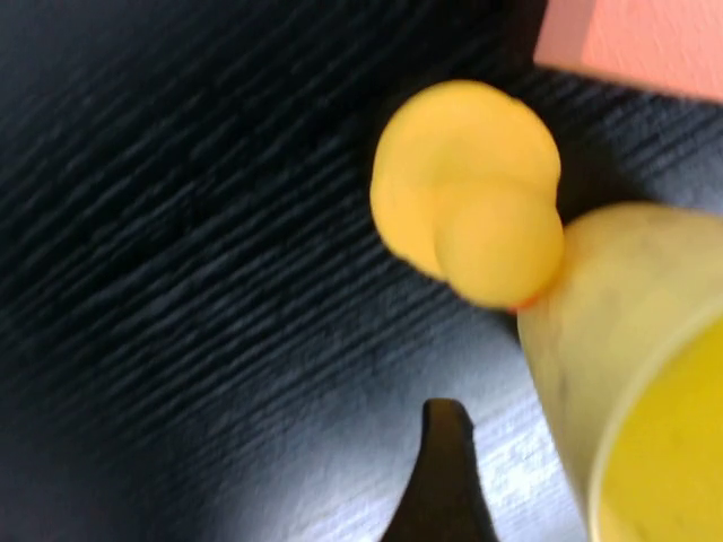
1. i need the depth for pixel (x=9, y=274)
around 19.6 cm
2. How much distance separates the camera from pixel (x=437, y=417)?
around 10.5 cm
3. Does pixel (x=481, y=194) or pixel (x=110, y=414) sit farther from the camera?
pixel (x=110, y=414)
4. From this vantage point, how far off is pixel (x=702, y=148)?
around 19.7 cm
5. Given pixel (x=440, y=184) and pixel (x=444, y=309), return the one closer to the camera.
pixel (x=440, y=184)
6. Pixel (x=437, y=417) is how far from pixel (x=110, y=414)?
around 13.9 cm
